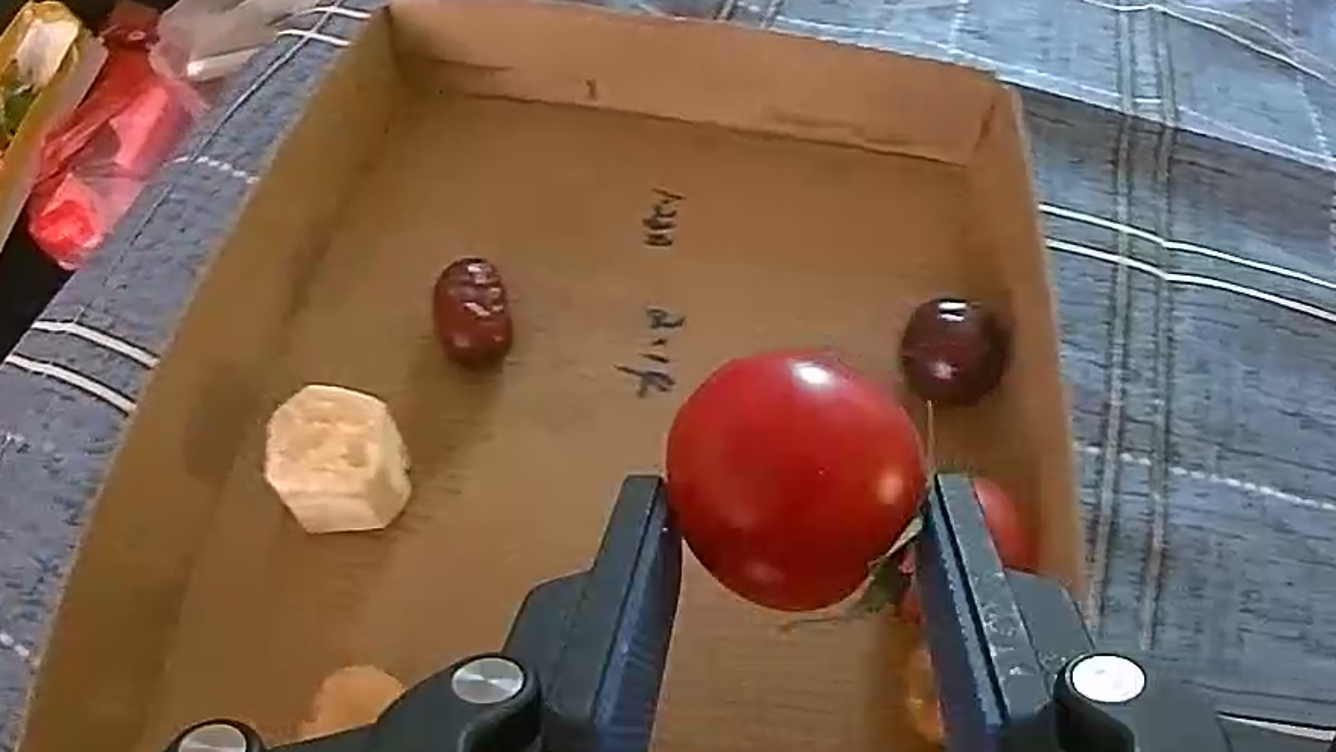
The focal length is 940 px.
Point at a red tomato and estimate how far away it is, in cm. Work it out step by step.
Pixel: (793, 468)
Endpoints: (684, 401), (889, 546)
Size in the image = √((889 − 684)² + (546 − 401)²) = 251 px
Actual size ≈ 3.1 cm
Distance from the camera = focal length × actual size ÷ size in the image = 940 × 3.1 ÷ 251 = 11.6 cm
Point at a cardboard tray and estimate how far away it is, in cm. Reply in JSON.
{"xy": [683, 200], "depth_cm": 27.9}
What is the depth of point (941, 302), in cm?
24.5
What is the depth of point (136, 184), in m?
0.575
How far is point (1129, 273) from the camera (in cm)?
28.5
